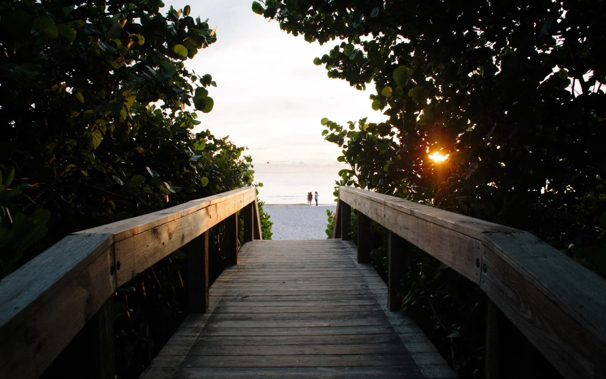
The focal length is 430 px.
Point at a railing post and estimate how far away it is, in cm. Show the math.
Location: (197, 273)
Edge pixels: (197, 312), (200, 235)
Apparent span = √((200 - 197)² + (312 - 235)²) = 77 px
Physical span ≈ 60.1 cm
Distance = focal length × physical span / apparent span = 430 × 60.1 / 77 = 335.6 cm
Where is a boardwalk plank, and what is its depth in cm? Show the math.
Location: (299, 322)
Edge pixels: (185, 322), (415, 324)
Apparent span = √((415 - 185)² + (324 - 322)²) = 230 px
Physical span ≈ 170.2 cm
Distance = focal length × physical span / apparent span = 430 × 170.2 / 230 = 318.2 cm
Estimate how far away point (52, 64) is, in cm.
263.3
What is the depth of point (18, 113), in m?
2.61
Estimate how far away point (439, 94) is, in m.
2.85
